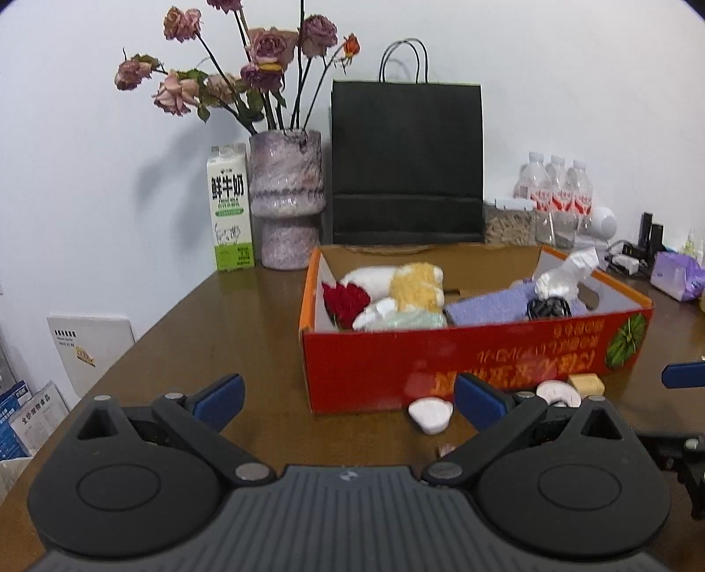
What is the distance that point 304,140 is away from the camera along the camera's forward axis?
485 mm

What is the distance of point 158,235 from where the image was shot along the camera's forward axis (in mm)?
670

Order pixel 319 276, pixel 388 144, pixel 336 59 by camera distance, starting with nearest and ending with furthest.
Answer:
pixel 319 276
pixel 336 59
pixel 388 144

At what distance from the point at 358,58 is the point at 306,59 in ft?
0.570

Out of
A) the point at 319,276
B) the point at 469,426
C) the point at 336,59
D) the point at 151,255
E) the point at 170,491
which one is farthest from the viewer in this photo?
the point at 151,255

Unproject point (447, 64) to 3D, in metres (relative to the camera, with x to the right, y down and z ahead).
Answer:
(0.198, -0.465, 0.525)

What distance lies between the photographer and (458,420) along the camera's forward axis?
0.217 m

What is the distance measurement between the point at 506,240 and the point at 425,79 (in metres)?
0.356

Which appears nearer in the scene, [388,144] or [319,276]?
[319,276]

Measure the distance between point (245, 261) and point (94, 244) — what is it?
0.501 meters

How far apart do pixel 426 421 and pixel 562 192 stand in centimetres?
61.1

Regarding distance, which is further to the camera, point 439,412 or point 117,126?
point 117,126

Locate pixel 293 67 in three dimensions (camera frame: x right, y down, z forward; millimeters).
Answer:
(-112, -449, 534)

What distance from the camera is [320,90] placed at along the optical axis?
55.4cm

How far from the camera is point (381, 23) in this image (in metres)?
0.495

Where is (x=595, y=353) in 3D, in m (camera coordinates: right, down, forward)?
(0.214, 0.051, 0.225)

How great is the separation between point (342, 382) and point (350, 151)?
0.407m

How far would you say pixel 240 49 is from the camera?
52.0 cm

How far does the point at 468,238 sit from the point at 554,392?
1.201 ft

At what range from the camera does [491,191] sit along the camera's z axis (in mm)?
620

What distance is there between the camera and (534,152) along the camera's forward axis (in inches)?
21.53

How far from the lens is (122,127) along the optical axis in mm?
574
